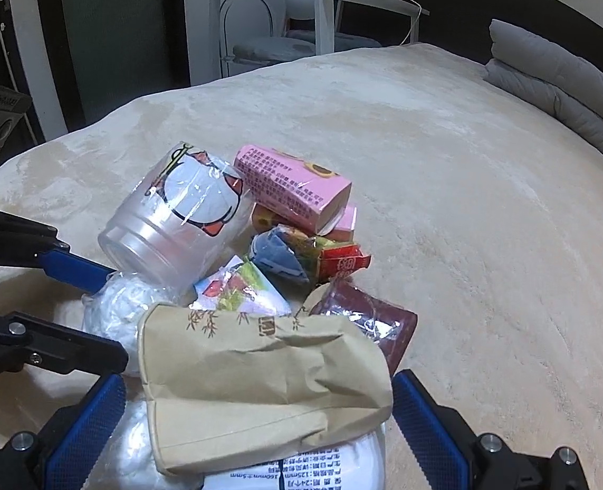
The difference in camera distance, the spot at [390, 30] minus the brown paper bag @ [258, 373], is 1372 millimeters.
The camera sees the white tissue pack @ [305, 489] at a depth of 91 millimeters.
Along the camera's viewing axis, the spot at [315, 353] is 100 millimeters out.
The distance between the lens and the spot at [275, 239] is 169 millimeters.
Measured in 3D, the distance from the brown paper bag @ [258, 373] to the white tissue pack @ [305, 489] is 48 millimeters.
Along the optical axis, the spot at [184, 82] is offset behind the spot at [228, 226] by 1333 millimeters.
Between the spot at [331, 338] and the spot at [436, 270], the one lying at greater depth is the spot at [436, 270].
